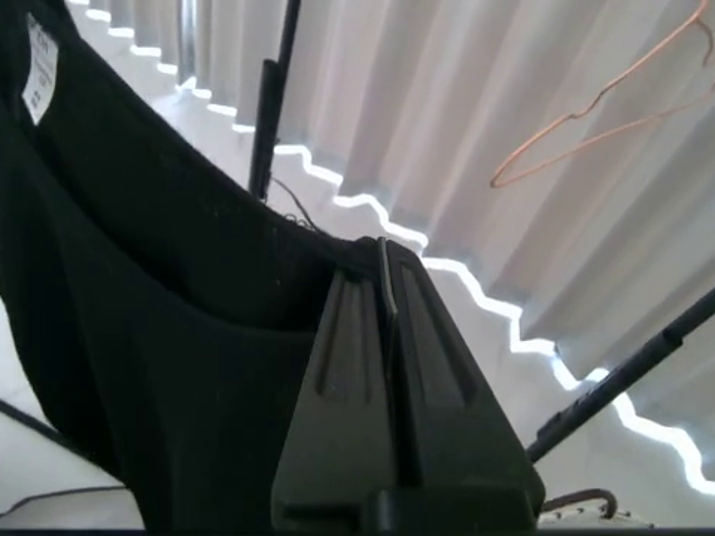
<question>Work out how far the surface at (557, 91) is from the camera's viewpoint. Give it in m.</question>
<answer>~1.128 m</answer>
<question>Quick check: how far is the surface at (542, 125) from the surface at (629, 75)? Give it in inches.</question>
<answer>~8.5 in</answer>
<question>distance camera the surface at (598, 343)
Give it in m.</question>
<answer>~1.315 m</answer>
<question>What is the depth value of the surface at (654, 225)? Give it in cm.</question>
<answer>~109.4 cm</answer>
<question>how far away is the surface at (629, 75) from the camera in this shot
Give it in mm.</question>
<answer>~967 mm</answer>
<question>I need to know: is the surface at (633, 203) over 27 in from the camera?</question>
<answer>Yes</answer>
